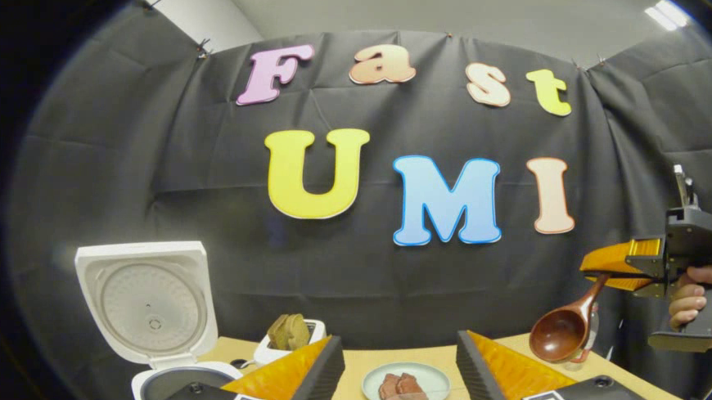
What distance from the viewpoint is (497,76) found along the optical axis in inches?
33.83

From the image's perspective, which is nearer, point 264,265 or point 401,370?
point 401,370

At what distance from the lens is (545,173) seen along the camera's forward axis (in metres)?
0.793

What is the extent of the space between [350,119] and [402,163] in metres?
0.268

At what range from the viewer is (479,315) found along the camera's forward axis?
30.26 inches

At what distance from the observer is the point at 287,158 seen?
0.891 m

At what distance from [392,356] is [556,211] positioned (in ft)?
2.747

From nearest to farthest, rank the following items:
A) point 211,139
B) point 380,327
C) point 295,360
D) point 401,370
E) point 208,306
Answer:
point 295,360, point 208,306, point 401,370, point 380,327, point 211,139

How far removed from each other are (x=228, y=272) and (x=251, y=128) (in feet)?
2.022

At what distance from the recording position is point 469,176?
2.716ft

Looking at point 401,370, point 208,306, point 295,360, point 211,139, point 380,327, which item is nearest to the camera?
point 295,360

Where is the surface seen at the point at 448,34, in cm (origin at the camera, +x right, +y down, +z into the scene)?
(36.5, -86.1, 89.8)

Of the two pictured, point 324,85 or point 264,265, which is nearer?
point 264,265

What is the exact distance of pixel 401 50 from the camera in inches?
36.77

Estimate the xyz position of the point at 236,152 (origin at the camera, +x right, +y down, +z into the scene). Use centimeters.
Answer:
(-45.6, -21.1, 91.2)

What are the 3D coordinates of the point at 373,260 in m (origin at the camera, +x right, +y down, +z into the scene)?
(0.055, 0.225, 0.834)

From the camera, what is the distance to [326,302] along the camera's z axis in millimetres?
829

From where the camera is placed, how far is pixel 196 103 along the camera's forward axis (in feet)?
3.162

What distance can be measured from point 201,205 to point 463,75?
3.814ft

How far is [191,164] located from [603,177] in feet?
5.347

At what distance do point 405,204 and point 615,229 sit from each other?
81.8 cm

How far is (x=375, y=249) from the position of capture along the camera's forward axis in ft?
2.748

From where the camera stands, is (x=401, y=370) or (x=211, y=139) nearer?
(x=401, y=370)
